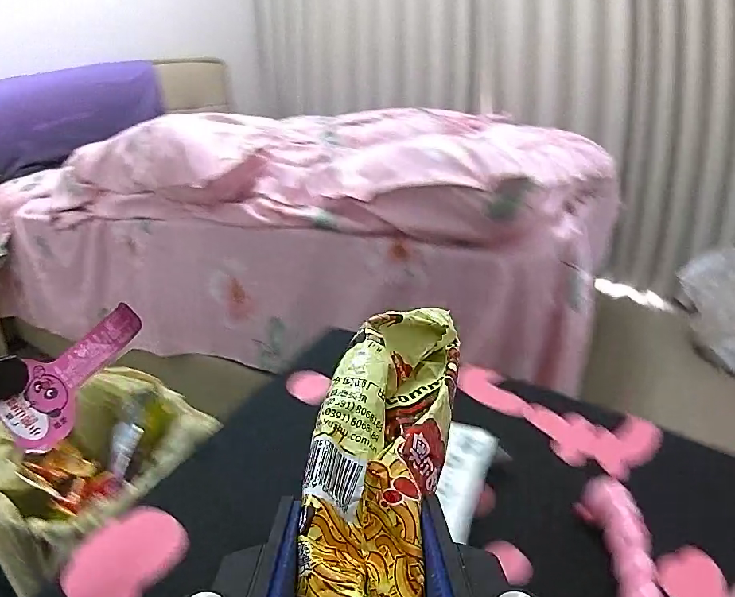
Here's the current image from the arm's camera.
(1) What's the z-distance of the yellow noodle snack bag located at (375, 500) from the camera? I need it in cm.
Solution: 11.5 centimetres
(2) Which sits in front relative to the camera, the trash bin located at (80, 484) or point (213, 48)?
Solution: The trash bin located at (80, 484)
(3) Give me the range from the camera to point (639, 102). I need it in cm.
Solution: 182.9 centimetres
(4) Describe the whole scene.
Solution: A gripper holds a crumpled yellow snack wrapper above a black surface with pink patches, with a lined bin holding wrappers on the left. Behind it is a bed with pink floral bedding and a purple item at its head, in front of long pale curtains.
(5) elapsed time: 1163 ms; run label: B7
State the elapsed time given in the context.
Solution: 1163 ms
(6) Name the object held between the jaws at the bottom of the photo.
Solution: A crumpled snack wrapper
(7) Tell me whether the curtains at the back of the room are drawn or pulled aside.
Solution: The curtains are drawn closed.
